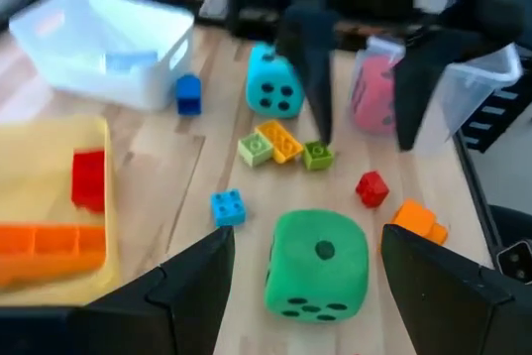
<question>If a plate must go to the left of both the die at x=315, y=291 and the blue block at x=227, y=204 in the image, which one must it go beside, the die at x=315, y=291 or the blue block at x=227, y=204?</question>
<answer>The blue block.</answer>
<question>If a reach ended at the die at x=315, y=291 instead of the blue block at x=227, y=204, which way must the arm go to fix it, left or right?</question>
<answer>Left.</answer>
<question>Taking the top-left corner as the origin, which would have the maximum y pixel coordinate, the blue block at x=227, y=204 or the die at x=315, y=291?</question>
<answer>The die.</answer>
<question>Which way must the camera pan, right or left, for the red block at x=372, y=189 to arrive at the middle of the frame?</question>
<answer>Right.</answer>
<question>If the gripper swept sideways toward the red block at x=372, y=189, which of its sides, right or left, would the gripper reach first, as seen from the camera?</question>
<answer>Left.</answer>
